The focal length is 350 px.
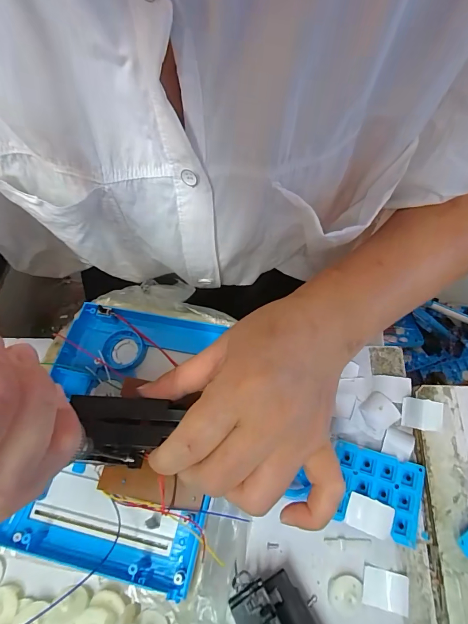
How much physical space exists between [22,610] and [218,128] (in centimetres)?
32.0

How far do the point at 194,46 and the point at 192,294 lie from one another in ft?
0.552

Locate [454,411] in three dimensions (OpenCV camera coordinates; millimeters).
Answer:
(159, 72, 243)

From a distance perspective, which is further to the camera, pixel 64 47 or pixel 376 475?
pixel 376 475

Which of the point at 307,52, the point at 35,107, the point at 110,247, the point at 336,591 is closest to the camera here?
the point at 307,52

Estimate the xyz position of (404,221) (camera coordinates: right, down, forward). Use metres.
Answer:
(0.120, -0.063, 0.241)

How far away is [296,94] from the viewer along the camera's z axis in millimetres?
179

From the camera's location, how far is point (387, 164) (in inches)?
8.95

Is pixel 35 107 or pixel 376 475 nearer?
pixel 35 107

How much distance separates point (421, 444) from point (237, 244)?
19.4 centimetres

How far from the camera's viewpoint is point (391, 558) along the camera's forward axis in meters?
0.220

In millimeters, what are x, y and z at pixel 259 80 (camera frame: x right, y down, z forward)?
(14, -118, 181)

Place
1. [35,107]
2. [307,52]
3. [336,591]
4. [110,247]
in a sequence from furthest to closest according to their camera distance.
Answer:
[110,247]
[336,591]
[35,107]
[307,52]

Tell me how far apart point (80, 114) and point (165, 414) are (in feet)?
0.567

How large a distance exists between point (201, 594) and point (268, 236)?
0.746ft

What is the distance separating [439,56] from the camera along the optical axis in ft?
0.569

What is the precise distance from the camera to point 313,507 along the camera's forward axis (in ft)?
0.575

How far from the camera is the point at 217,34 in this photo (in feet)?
0.569

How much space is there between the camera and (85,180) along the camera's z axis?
22.2cm

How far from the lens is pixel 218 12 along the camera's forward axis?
166mm

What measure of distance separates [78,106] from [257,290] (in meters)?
0.215

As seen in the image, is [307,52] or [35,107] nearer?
[307,52]

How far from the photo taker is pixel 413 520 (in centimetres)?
22.1
